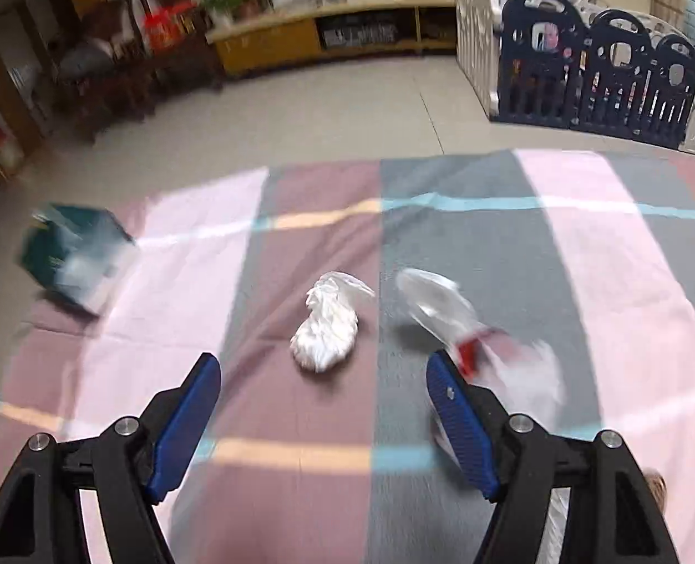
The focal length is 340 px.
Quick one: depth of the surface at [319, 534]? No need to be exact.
0.16 meters.

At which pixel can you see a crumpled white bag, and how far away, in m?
[325, 329], 0.20 meters

